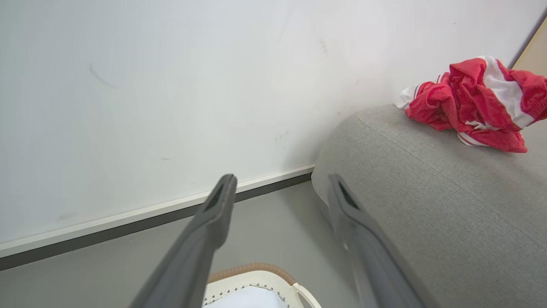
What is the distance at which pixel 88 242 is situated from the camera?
0.47 meters

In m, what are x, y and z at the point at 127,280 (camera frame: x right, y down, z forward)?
(-0.301, 0.260, 0.436)

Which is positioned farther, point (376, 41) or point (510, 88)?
point (376, 41)

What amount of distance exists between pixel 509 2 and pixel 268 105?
1088mm

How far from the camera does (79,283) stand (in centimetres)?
41.4

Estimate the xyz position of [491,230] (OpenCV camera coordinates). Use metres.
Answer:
(0.312, 0.109, 0.296)

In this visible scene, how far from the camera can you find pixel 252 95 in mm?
491

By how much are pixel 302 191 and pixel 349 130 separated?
31.4cm

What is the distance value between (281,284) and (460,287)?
0.28m

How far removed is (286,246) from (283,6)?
0.54m

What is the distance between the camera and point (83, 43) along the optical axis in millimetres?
305

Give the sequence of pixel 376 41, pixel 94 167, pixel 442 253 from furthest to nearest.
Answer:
pixel 376 41
pixel 94 167
pixel 442 253

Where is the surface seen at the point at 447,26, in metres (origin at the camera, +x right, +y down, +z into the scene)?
(0.564, -0.413, 0.698)

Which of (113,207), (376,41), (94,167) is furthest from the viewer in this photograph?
(376,41)

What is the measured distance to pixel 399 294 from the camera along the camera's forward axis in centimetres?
5.2

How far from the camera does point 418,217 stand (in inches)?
14.46

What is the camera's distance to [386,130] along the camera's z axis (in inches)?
17.56

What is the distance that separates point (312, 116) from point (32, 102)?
560 mm

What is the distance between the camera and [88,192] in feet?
1.39

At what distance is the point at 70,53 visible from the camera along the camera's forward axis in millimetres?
303

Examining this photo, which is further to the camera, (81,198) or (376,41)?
(376,41)

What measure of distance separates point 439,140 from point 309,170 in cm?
40.5

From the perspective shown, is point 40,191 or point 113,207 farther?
point 113,207
